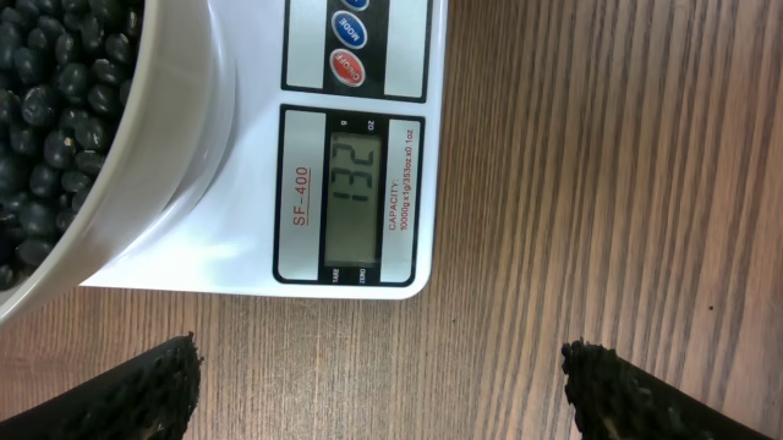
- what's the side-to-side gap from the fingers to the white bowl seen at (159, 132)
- Left by 4.6 centimetres.
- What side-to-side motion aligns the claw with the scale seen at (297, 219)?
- Left by 3.6 centimetres.
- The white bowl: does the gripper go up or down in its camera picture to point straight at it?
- Up.
